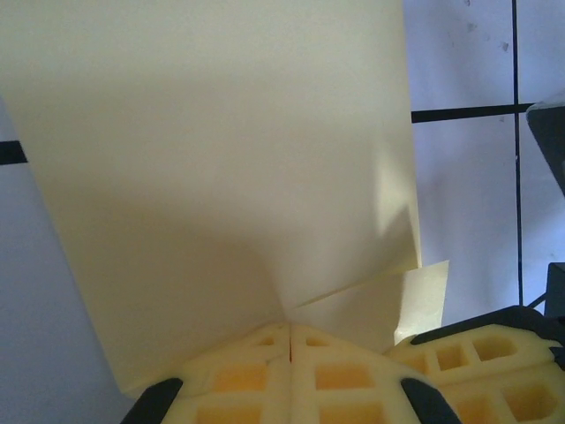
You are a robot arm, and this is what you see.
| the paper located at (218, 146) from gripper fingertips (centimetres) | 5.4 |
